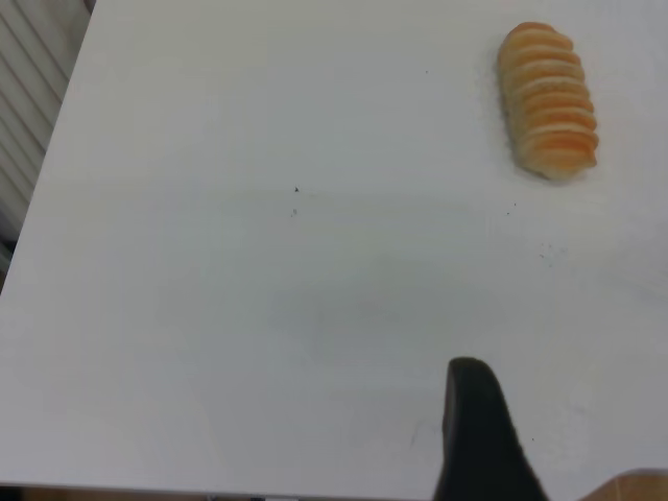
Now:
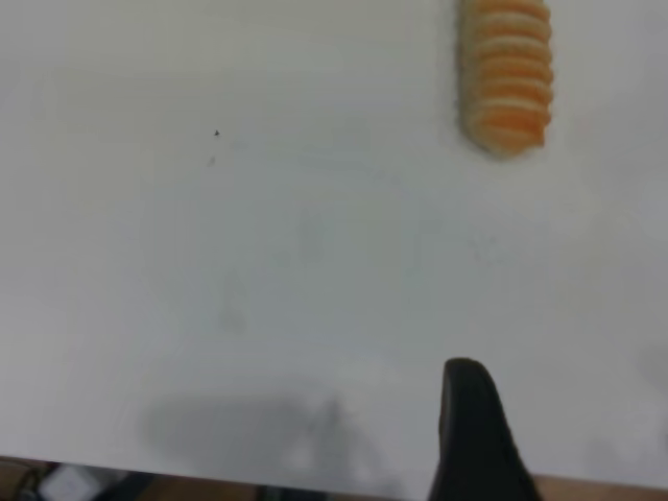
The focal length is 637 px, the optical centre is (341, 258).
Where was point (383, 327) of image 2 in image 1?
[468, 340]
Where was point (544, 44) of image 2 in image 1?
[580, 82]
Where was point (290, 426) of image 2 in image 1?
[389, 440]
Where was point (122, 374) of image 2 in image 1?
[225, 401]
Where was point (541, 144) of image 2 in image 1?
[593, 164]
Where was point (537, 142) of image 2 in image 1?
[589, 161]
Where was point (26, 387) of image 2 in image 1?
[138, 420]
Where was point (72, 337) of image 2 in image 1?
[178, 371]
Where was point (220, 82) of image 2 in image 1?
[295, 150]
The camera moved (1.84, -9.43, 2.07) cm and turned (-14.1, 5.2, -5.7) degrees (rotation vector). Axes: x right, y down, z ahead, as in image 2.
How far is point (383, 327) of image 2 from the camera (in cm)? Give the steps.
Same point in image 1: (468, 340)
Lens distortion: small
With the camera's turn undone = (468, 340) rotated by (14.1, -5.2, 5.7) degrees = (407, 192)
Disparity in y = 192 - 327 = -135 px
Pixels from centre = 192 - 258 = -66 px
Depth = (focal length * move down - pixels from centre * move ahead) / disparity = (637 * (-9.43) - (-66) * 2.07) / (-135) = (-6006.91 - (-136.62)) / (-135) = -5870.29 / (-135) = 43.5 cm
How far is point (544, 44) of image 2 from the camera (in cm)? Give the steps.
Same point in image 1: (580, 82)
Lens distortion: small
With the camera's turn undone = (580, 82) rotated by (14.1, -5.2, 5.7) degrees = (561, -69)
Disparity in y = -69 - 44 = -113 px
Pixels from centre = -69 - 258 = -327 px
Depth = (focal length * move down - pixels from centre * move ahead) / disparity = (637 * (-9.43) - (-327) * 2.07) / (-113) = (-6006.91 - (-676.89)) / (-113) = -5330.02 / (-113) = 47.2 cm
